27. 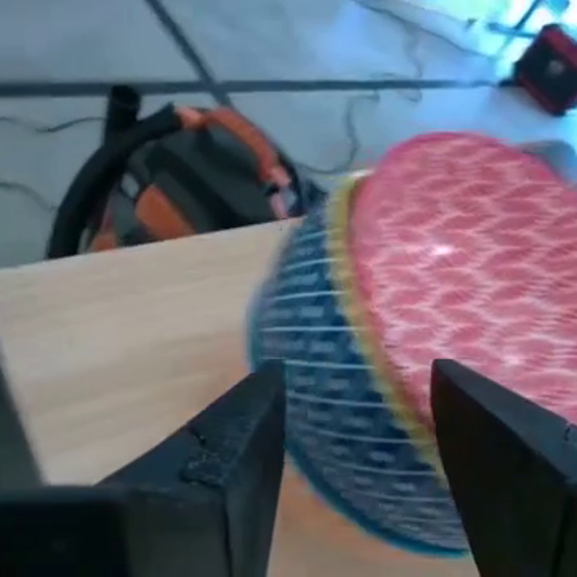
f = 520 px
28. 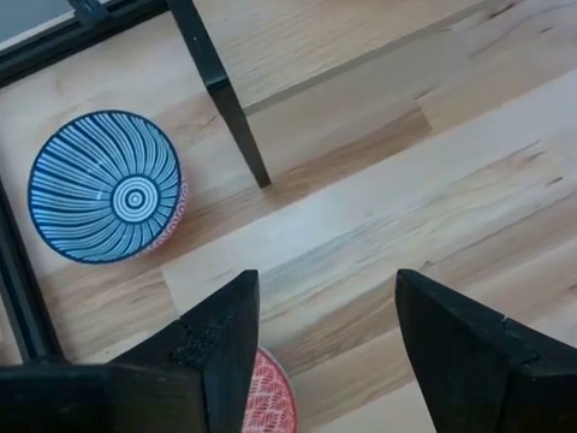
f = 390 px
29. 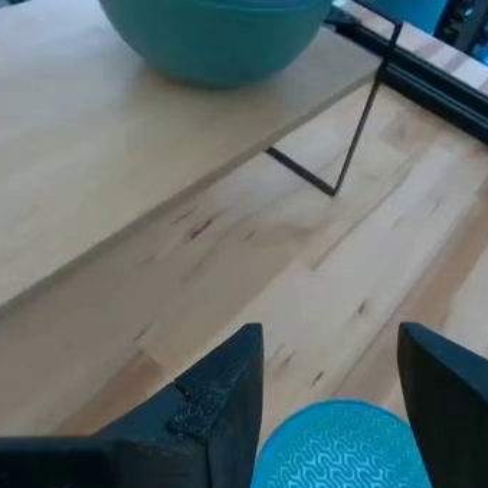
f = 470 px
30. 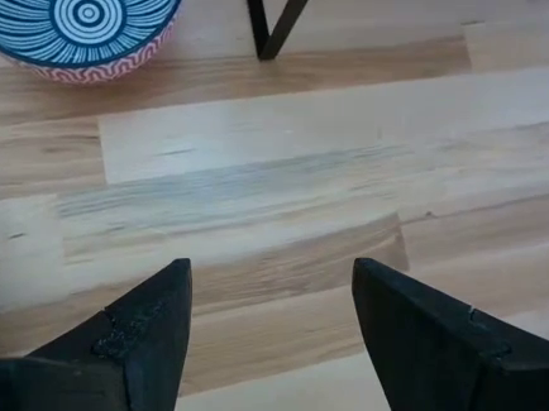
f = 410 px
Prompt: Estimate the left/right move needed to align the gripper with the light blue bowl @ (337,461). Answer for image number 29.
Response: right by 20 millimeters

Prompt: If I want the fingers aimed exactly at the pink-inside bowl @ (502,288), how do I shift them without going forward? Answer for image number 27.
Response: right by 47 millimeters; up by 3 millimeters

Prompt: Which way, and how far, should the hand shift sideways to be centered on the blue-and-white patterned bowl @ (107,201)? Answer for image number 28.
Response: left by 177 millimeters

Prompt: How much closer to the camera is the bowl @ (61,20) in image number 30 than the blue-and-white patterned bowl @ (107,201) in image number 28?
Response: 96 millimeters

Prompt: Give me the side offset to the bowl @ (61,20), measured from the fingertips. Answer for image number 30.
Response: left by 119 millimeters

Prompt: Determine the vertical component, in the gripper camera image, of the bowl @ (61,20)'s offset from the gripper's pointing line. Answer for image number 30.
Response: up by 77 millimeters

